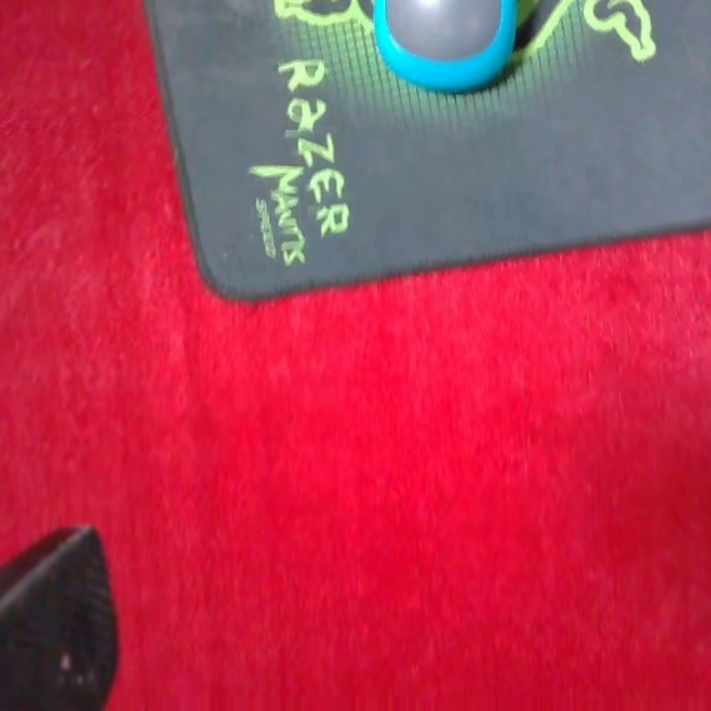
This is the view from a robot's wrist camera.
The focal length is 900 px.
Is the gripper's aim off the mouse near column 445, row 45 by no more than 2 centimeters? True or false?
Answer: false
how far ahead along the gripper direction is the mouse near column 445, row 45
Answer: ~25.5 centimeters
